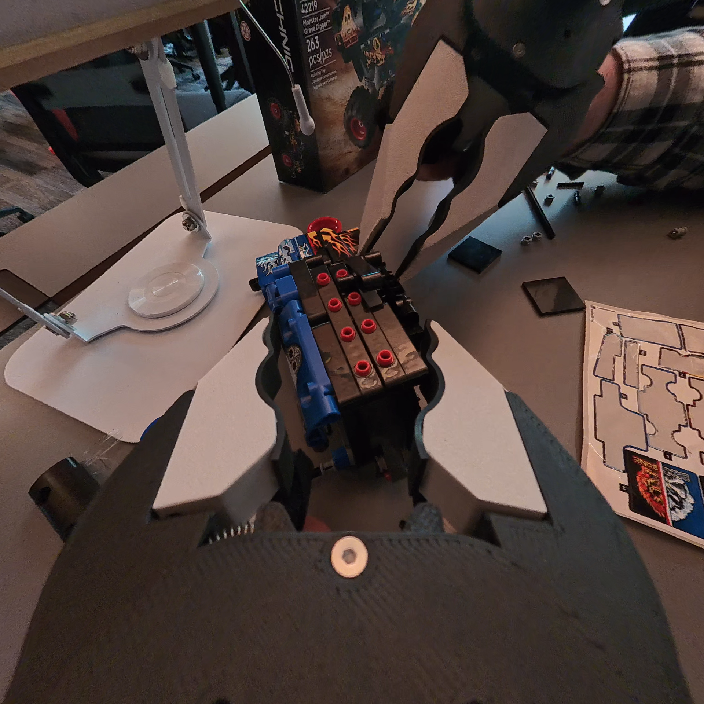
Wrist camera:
1. what depth is the truck at pixel [354, 343] at
Answer in centimetres.
11.2
2. Looking at this photo, what's the depth of point [465, 314], in centimetres?
22.1
3. Which one's nearer, point [213, 398] or point [652, 329]?
point [213, 398]
4. Identify the one closer to the camera: point [549, 638] or point [69, 245].
point [549, 638]
5. Work out how far point [616, 184] is from the camera's viewpoint. Answer in centimetres.
29.2
6. What depth does the camera see point [113, 453] at, in centimetres?
18.5
7. dist the truck at pixel [354, 343] to point [549, 638], in centimetres?
8.7
